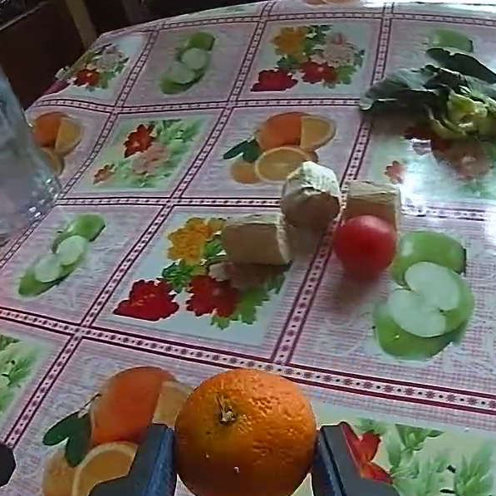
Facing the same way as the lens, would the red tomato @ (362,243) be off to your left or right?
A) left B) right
B
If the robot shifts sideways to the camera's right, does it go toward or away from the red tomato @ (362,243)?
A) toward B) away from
A
